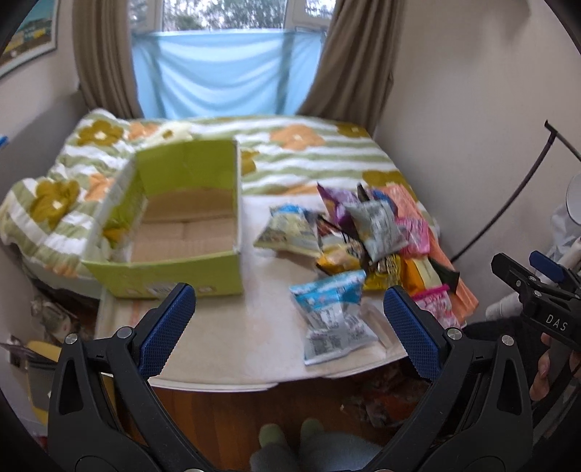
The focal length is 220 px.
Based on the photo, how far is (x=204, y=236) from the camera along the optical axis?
0.419 meters

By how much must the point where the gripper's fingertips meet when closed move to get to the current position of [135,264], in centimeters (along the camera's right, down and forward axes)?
(-19.2, 1.7, 9.8)

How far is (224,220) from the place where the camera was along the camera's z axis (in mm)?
451

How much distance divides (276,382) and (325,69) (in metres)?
1.475

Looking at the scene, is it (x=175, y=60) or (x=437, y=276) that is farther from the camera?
(x=175, y=60)

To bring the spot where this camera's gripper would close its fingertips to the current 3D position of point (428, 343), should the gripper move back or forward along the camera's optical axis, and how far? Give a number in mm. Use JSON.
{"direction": "back", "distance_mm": 67}

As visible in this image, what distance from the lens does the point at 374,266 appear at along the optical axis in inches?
14.29

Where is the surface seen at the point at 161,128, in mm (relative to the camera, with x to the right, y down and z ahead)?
(-716, -531, 1024)

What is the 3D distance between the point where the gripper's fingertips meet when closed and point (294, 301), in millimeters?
245

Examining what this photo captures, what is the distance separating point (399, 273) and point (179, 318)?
14.14 inches

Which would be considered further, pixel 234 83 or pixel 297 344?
pixel 234 83

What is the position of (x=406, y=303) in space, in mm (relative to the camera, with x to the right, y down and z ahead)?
(55, 37, 90)

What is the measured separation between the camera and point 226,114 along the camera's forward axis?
146.1 cm

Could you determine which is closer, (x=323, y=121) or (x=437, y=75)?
(x=437, y=75)

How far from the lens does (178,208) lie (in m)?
0.457

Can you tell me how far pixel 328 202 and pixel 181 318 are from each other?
40.5 centimetres

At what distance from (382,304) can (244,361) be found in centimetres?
23.7

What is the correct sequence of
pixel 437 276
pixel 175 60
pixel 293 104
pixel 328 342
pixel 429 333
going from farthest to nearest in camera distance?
pixel 293 104 → pixel 175 60 → pixel 437 276 → pixel 328 342 → pixel 429 333

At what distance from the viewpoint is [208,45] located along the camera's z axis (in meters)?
1.058

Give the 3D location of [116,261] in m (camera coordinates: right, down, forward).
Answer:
(-0.309, 0.068, 0.308)

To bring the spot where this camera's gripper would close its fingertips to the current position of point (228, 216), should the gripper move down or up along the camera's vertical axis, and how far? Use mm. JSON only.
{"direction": "up", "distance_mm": 49}

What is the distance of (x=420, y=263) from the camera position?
369 mm

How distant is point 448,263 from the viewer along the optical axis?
363mm

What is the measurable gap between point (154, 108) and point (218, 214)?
1.441 m

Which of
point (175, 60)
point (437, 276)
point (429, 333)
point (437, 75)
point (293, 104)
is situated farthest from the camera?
point (293, 104)

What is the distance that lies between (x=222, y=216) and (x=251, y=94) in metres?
1.306

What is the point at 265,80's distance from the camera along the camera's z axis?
133.5 cm
